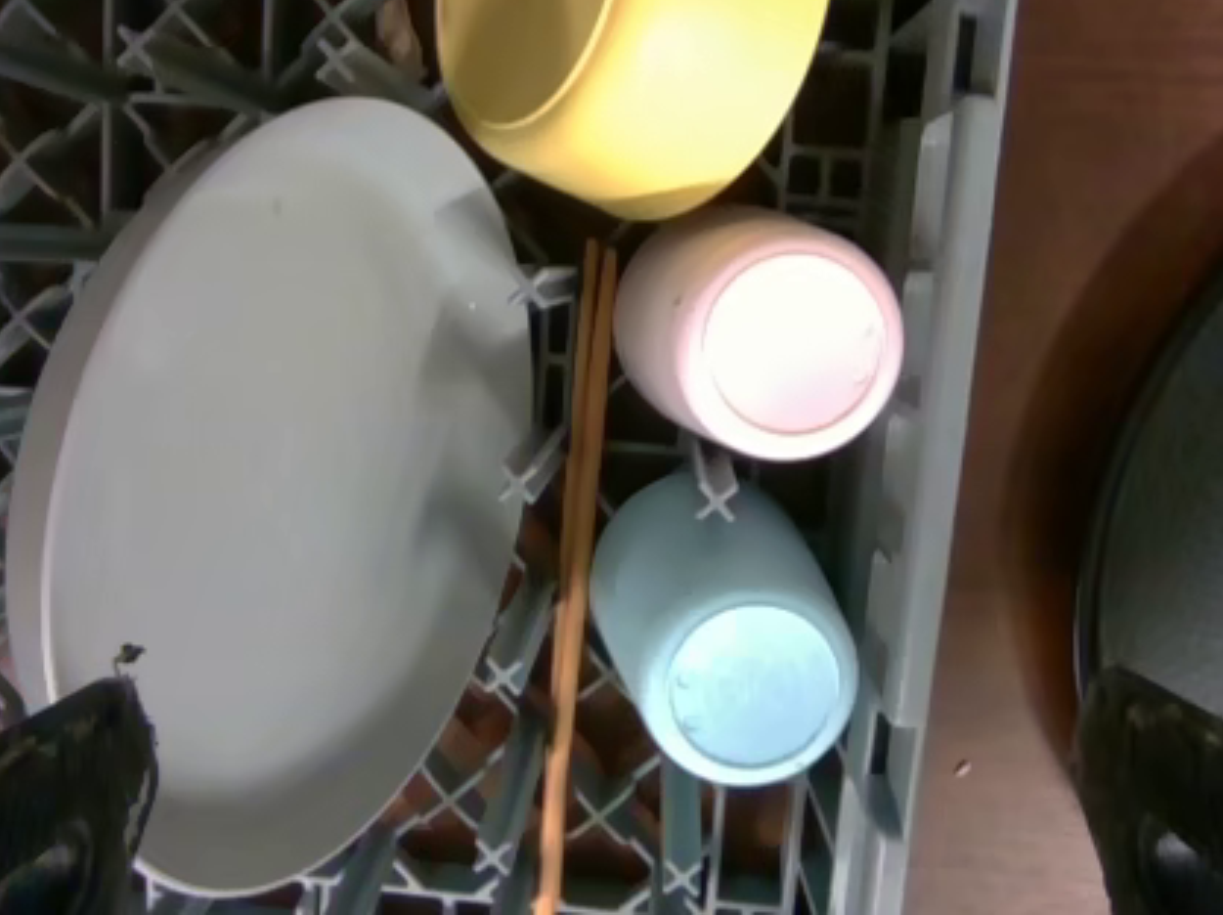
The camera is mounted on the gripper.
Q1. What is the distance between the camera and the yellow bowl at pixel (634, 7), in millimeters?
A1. 206 mm.

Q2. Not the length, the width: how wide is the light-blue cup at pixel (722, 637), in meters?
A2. 0.059 m.

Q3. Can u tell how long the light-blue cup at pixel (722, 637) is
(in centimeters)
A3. 9.0 cm.

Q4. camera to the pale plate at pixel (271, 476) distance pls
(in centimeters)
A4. 23.3 cm.

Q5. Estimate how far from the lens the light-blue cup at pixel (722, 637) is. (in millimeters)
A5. 239 mm.

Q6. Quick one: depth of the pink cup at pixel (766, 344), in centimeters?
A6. 23.0 cm.

